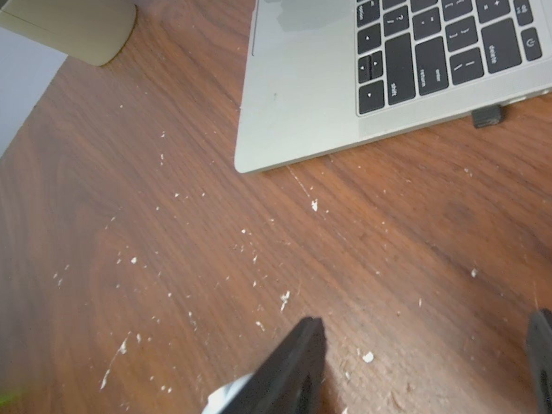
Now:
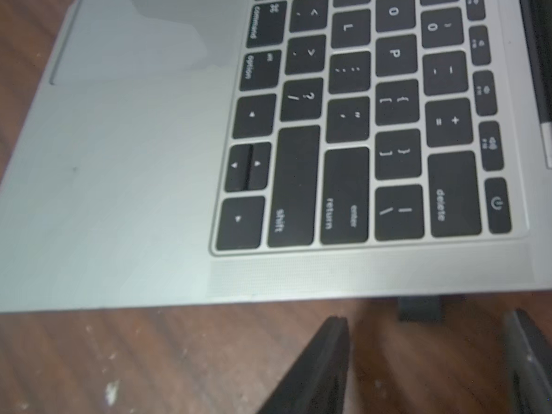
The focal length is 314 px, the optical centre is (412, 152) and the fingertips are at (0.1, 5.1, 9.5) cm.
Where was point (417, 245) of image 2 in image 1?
[480, 80]
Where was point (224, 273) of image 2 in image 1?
[366, 124]
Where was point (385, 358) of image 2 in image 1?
[468, 155]
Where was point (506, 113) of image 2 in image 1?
out of view
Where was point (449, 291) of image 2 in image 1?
[503, 100]
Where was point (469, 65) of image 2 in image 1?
out of view
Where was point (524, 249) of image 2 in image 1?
out of view
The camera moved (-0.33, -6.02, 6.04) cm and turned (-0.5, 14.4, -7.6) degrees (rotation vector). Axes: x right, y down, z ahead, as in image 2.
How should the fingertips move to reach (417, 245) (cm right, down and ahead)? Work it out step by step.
Match in image 1: (480, 80)
Lens distortion: small, but non-square pixels can throw off triangulation
Estimated depth ≈ 10.1 cm
Right of the camera ≈ 0.2 cm
Down from the camera ≈ 2.8 cm
From the fingertips = (right, down, depth) − fingertips = (0.2, 2.8, 10.1) − (0.1, 5.1, 9.5) = (0.1, -2.3, 0.6) cm
Between the fingers? no
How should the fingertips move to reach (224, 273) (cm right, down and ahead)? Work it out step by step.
Match in image 1: (366, 124)
Lens distortion: small
Corrected for the turn = (366, 124) rotated by (0.5, -14.4, 7.6) degrees = (285, 107)
Parallax in y = 107 − 273 = -166 px
Pixels from centre = 107 − 152 = -45 px
Depth = (focal length × move down − pixels from centre × move ahead) ÷ parallax = (314 × (-6.02) − (-45) × 6.04) ÷ (-166) = (-1890.28 − (-271.8)) ÷ (-166) = -1618.48 ÷ (-166) = 9.7 cm
Right of the camera ≈ -5.9 cm
Down from the camera ≈ 3.5 cm
From the fingertips = (right, down, depth) − fingertips = (-5.9, 3.5, 9.7) − (0.1, 5.1, 9.5) = (-6.0, -1.6, 0.2) cm
Between the fingers? no
